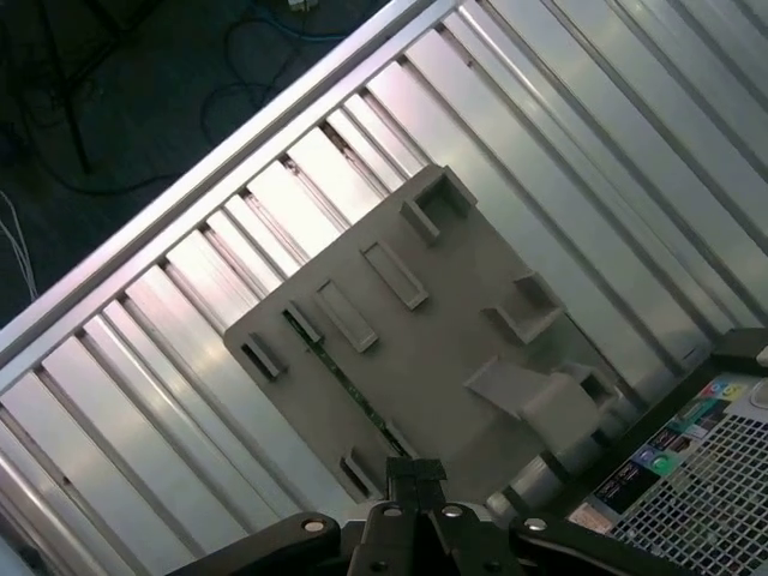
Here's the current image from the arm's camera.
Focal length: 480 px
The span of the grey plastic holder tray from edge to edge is 19.8 centimetres.
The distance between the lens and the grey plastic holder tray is 34.5 centimetres.
